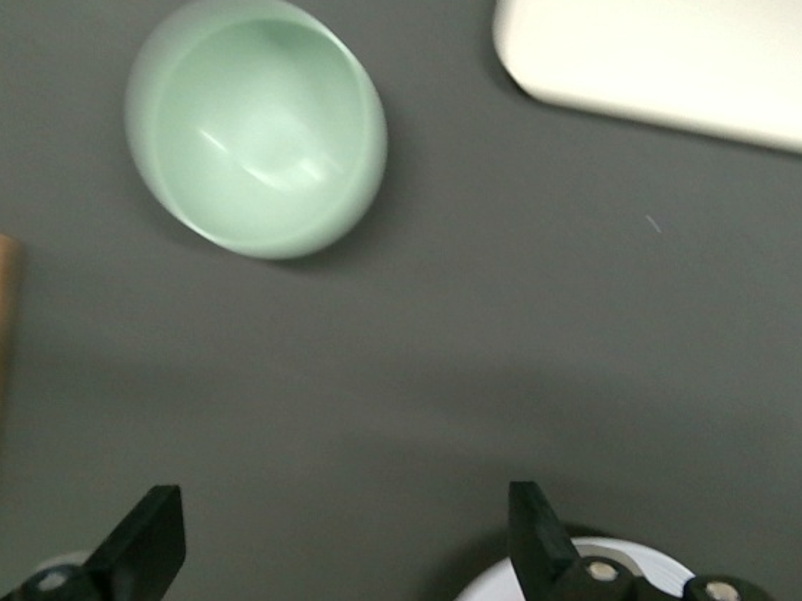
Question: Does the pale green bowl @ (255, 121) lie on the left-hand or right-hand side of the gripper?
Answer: Hmm, left.

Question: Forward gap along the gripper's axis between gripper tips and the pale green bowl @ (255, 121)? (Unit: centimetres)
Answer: Looks like 20.9 centimetres.

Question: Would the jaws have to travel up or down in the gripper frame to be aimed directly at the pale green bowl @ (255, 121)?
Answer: It's up in the gripper's frame.

